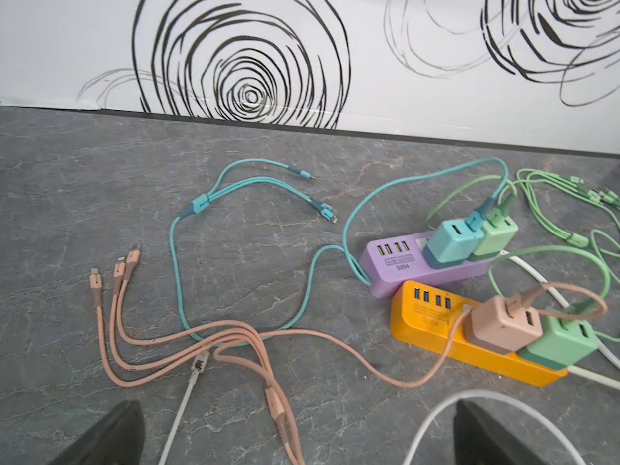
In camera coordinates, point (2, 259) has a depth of 307 millimetres.
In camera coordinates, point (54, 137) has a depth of 409 millimetres.
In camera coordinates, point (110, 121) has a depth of 447 millimetres.
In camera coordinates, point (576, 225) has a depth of 494 millimetres.
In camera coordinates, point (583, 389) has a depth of 346 millimetres.
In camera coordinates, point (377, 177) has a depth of 478 millimetres.
